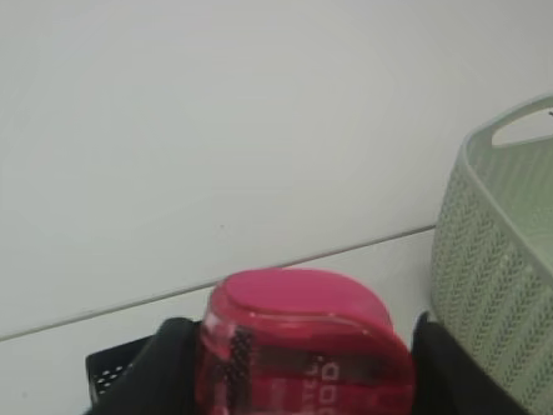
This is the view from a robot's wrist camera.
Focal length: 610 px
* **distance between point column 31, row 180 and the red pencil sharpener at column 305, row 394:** 0.27 m
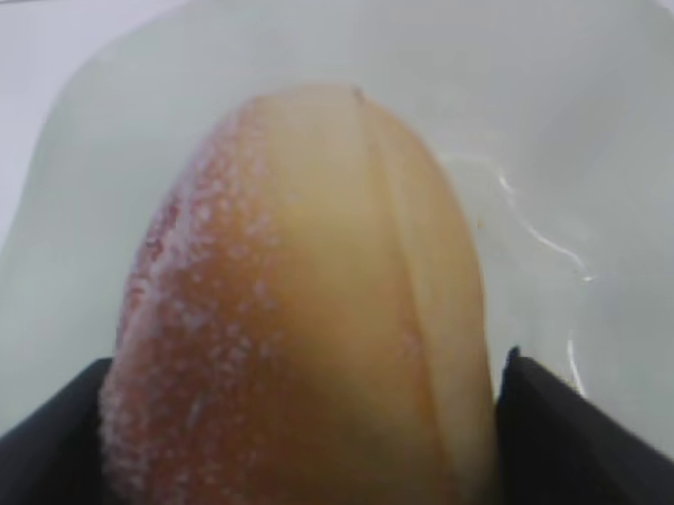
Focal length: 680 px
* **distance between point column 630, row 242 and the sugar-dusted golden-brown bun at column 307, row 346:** 0.15 m
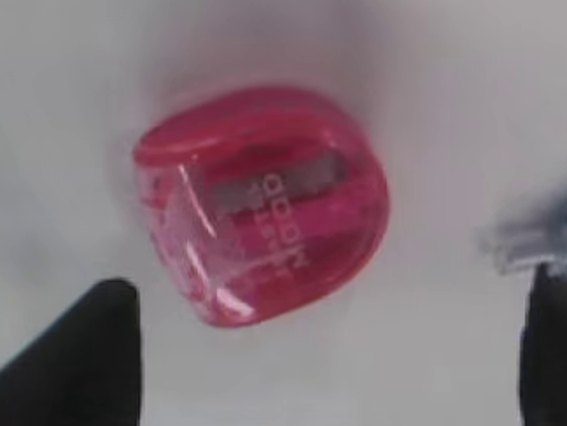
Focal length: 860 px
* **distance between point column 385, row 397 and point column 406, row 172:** 0.05 m
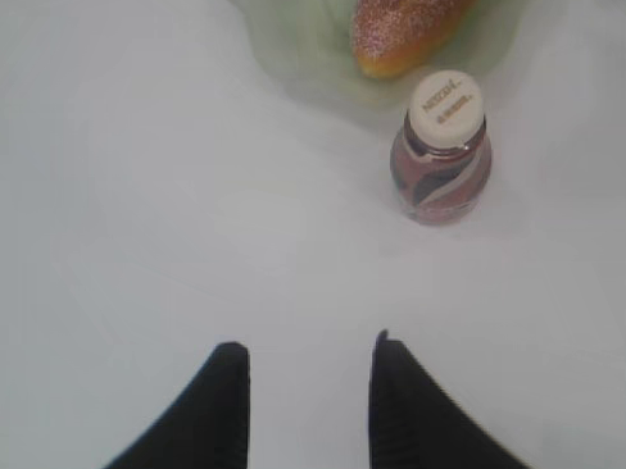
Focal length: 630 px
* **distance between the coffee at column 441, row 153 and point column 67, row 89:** 0.33 m
